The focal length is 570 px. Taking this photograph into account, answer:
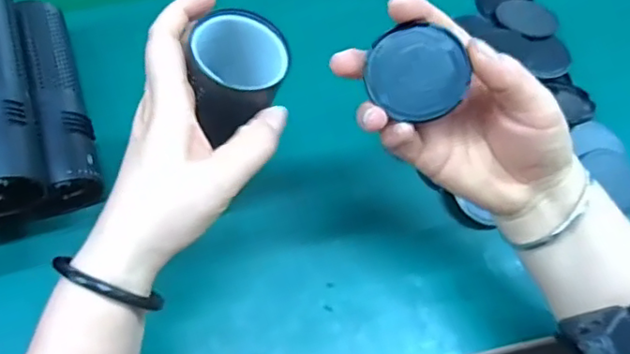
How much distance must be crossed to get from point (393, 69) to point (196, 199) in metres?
0.12

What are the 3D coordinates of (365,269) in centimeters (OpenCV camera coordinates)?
(3.4, 6.5, 42.7)

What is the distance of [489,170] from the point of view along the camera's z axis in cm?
33.9

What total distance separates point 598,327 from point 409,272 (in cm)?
13.3

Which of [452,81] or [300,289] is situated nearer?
[452,81]

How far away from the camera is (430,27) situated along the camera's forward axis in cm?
29.6

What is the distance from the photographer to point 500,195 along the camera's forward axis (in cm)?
34.1

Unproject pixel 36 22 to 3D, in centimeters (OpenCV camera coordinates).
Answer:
(-21.5, -12.0, 41.1)

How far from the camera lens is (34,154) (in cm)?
33.8

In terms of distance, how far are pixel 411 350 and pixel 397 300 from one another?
0.108ft

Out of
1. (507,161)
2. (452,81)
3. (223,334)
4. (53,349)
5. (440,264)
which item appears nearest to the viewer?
(53,349)

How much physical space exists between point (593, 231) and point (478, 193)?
65 millimetres

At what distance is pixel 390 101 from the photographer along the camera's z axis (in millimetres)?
299

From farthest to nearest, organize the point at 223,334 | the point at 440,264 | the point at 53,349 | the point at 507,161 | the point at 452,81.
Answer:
the point at 440,264 → the point at 223,334 → the point at 507,161 → the point at 452,81 → the point at 53,349

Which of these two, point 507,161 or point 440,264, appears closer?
point 507,161

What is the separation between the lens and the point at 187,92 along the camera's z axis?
282 mm

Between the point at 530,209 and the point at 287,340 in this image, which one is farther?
the point at 287,340

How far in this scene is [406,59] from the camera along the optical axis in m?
0.30

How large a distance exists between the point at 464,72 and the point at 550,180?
9.1 cm

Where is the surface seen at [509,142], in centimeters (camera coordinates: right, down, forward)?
(10.1, -1.9, 32.3)

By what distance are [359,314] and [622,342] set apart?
0.15 m

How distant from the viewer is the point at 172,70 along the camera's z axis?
27.8cm

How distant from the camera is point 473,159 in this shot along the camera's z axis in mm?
338
